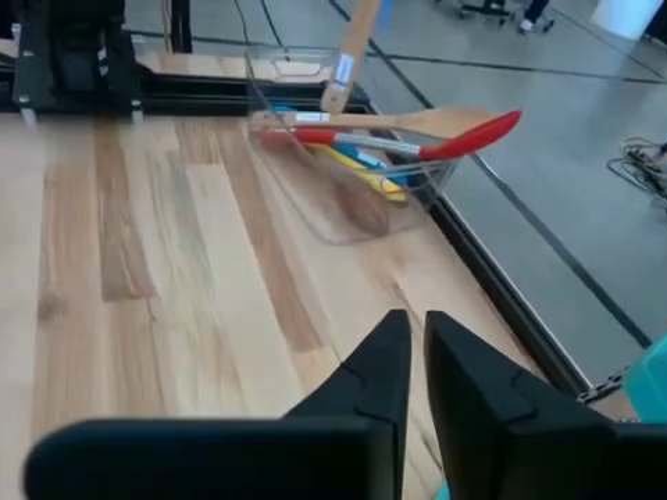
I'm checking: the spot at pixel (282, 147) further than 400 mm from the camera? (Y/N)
Y
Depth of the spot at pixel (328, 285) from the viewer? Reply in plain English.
About 445 mm.
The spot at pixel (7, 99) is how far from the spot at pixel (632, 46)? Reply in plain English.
6303 mm
